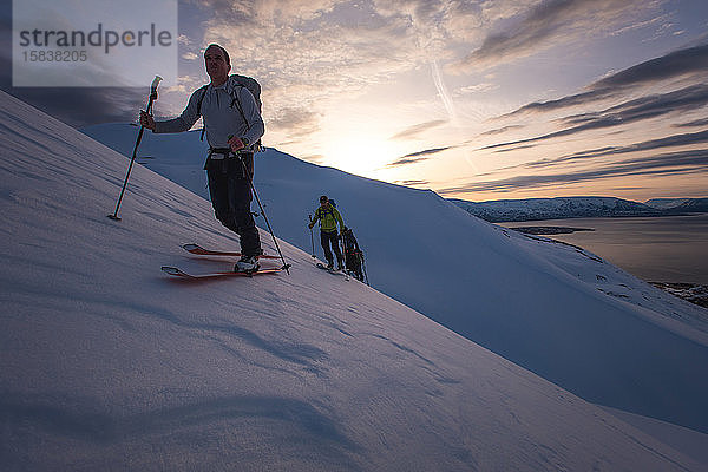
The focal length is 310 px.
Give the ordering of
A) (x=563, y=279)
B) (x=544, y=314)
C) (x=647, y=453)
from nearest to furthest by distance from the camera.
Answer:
(x=647, y=453)
(x=544, y=314)
(x=563, y=279)

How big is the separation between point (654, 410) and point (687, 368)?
3096 mm

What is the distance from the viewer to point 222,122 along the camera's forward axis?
337 cm

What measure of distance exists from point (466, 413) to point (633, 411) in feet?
38.5

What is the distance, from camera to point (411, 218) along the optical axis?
61.5 feet

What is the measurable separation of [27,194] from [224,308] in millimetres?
2113

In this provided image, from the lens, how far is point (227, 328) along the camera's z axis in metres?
2.07

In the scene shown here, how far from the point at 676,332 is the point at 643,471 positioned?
49.2 feet

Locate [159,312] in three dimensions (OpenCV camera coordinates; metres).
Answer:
(-1.22, 0.48, 1.93)

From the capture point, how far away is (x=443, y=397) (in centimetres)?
232

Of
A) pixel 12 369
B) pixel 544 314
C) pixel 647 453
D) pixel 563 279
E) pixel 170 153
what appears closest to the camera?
pixel 12 369

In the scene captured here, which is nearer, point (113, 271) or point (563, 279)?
point (113, 271)

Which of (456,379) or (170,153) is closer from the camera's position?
(456,379)

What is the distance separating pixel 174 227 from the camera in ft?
13.8

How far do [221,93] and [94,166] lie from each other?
127 inches

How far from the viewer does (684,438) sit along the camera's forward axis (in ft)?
22.6

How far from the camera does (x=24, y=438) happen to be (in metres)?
0.92

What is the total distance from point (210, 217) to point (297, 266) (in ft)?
7.15

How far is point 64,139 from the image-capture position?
18.1 feet

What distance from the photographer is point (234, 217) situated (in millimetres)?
3488

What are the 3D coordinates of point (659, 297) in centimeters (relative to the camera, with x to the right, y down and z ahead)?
(1998, 406, 2020)

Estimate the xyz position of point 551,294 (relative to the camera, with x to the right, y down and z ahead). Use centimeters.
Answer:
(922, 272, 1439)

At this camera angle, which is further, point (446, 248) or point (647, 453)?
point (446, 248)
